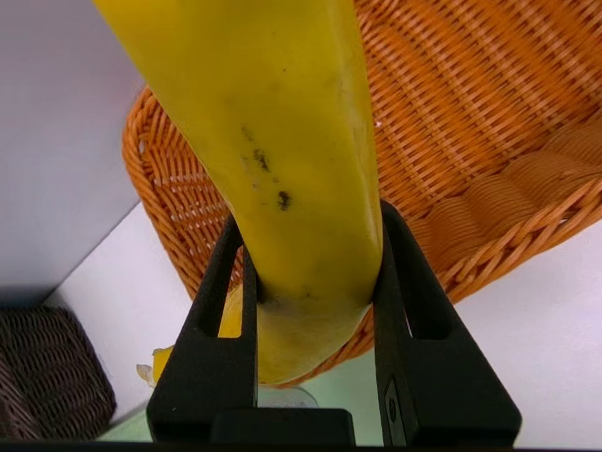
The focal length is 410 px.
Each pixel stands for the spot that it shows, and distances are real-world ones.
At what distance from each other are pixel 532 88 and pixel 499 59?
0.024m

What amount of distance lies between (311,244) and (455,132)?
19.3 centimetres

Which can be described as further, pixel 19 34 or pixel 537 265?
pixel 537 265

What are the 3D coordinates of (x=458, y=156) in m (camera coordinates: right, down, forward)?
(0.092, -0.041, 0.246)

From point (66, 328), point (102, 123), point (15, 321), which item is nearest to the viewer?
point (102, 123)

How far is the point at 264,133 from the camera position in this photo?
0.221 feet

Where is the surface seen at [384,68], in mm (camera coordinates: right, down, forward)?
(52, -99, 260)

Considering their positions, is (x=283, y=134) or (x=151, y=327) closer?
(x=283, y=134)

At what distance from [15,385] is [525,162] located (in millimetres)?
399

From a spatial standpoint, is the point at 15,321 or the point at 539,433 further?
the point at 15,321

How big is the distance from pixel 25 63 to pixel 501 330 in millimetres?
302

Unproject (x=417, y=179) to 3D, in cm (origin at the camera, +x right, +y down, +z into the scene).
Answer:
(7.1, -2.9, 25.6)

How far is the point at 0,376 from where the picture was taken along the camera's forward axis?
312mm

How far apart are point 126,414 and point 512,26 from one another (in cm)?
44.8

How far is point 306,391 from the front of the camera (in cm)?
30.9

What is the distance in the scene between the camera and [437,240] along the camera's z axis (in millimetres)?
221

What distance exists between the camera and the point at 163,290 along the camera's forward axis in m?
0.372

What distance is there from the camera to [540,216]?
16.4cm

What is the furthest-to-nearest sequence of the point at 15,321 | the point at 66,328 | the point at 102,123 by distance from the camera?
the point at 66,328 → the point at 15,321 → the point at 102,123

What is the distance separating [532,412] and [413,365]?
0.737ft

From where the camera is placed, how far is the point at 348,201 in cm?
8.0

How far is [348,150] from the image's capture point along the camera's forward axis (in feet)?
0.238

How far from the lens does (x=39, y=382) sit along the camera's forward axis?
1.117 ft
